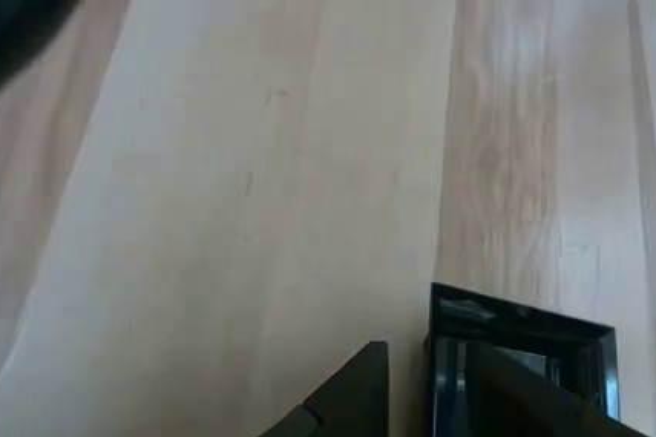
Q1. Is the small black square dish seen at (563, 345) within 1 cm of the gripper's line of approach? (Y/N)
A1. N

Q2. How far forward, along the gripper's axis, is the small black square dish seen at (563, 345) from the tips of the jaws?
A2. 1.9 cm

